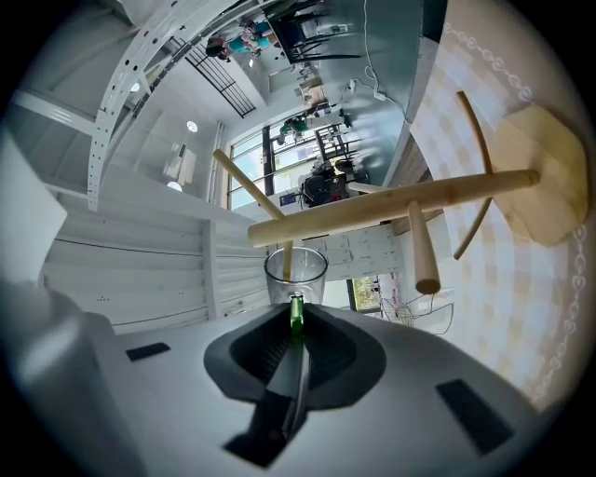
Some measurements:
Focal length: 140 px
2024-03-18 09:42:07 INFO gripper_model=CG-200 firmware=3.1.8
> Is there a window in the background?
Yes, there is a window in the background.
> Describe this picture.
A fisheye view from a gripper shows a wooden stand with pegs, a clear glass and a checked cloth, with a bright white-walled room behind.
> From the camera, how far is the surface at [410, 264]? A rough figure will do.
1.9 m
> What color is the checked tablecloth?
The checked cloth is beige and white.
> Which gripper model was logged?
CG-200
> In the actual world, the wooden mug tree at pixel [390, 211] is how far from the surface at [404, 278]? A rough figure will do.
2.9 m
